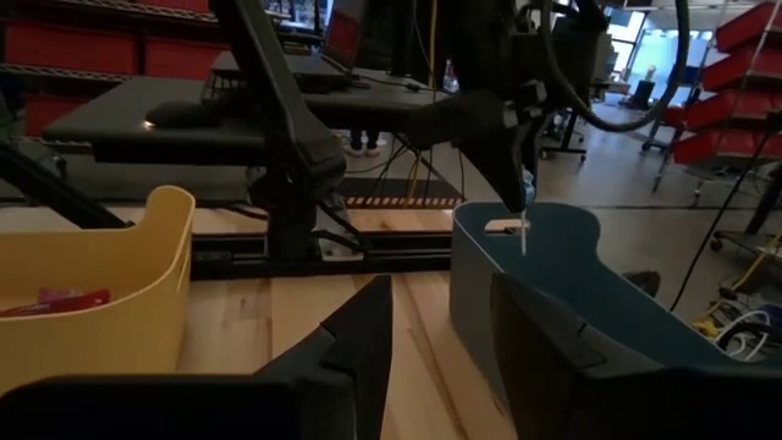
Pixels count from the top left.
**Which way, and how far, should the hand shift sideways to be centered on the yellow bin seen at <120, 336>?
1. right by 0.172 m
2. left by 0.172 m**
2.

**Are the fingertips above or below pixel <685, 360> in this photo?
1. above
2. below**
1.

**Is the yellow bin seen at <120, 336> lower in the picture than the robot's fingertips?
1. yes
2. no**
1.

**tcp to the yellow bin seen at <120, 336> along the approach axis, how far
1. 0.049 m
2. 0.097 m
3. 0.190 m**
2.

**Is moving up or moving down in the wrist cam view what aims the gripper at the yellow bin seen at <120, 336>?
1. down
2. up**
1.

